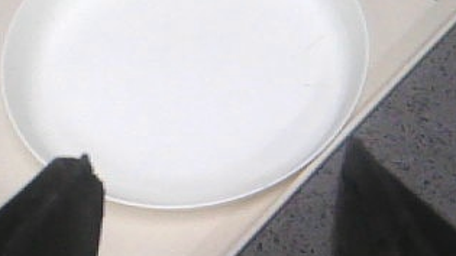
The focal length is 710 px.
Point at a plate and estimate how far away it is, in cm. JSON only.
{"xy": [190, 52], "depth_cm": 37.4}
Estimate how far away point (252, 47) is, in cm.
37.4
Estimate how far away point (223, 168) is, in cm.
33.1
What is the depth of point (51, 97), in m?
0.36
